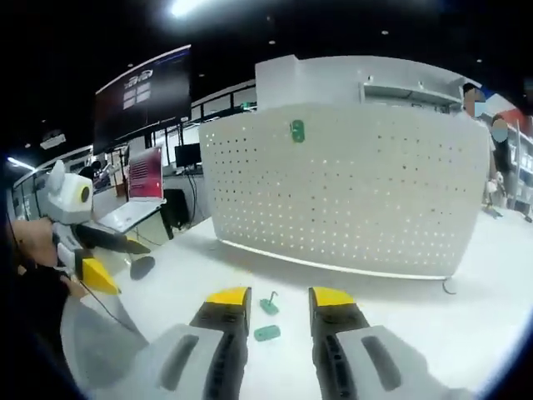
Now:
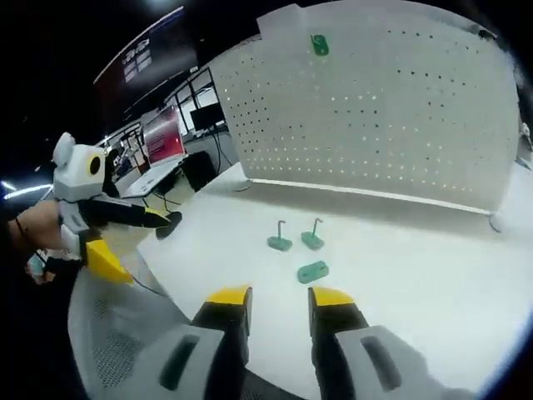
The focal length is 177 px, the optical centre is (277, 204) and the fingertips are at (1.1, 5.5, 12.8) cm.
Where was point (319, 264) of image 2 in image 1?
[273, 327]
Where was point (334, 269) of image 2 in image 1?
[286, 332]
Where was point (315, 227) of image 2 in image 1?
[272, 297]
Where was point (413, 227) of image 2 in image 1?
[369, 299]
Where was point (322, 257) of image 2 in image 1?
[276, 322]
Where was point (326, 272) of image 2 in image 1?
[277, 334]
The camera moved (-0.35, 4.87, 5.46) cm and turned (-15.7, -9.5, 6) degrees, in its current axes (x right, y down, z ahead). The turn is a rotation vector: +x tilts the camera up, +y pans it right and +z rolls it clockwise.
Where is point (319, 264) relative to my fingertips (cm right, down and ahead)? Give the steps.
Match in image 1: (273, 327)
Lens distortion: too large to triangulate
Depth by eye ≈ 24.0 cm
Right of the camera ≈ 6.0 cm
Down from the camera ≈ 8.6 cm
Offset = (right, down, depth) − fingertips = (6.0, 8.6, 24.0) − (1.1, 5.5, 12.8) = (4.9, 3.1, 11.2) cm
Between the fingers? no
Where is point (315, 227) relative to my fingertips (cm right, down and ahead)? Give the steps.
Match in image 1: (272, 297)
Lens distortion: too large to triangulate
Depth by eye ≈ 28.7 cm
Right of the camera = (x − centre x) × depth / focal length = (315 − 277) × 28.7 / 177 = 6.2 cm
Down from the camera = (y − centre y) × depth / focal length = (227 − 204) × 28.7 / 177 = 3.7 cm
Offset = (right, down, depth) − fingertips = (6.2, 3.7, 28.7) − (1.1, 5.5, 12.8) = (5.1, -1.8, 15.9) cm
Between the fingers? no
